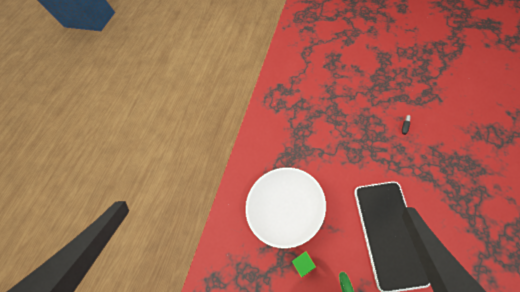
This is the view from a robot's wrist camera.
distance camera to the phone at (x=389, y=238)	16 inches.
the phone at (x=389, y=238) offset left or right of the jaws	Right 6 inches.
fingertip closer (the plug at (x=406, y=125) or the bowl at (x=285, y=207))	The bowl.
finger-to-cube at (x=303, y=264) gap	13 inches.
